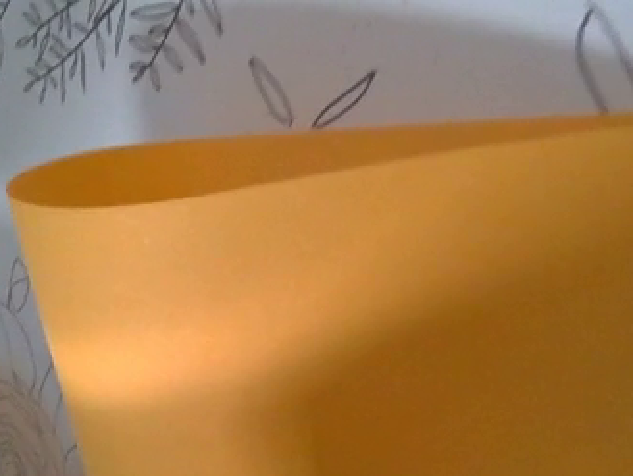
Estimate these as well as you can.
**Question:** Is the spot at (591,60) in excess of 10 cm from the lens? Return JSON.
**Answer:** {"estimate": false}

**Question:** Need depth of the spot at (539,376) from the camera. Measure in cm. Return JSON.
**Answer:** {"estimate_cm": 7}

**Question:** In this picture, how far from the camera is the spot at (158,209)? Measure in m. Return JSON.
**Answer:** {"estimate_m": 0.09}

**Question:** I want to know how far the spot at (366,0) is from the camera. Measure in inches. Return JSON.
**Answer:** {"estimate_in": 3}

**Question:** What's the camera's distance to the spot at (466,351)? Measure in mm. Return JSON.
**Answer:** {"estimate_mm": 74}

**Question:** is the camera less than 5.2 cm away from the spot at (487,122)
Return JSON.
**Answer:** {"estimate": false}

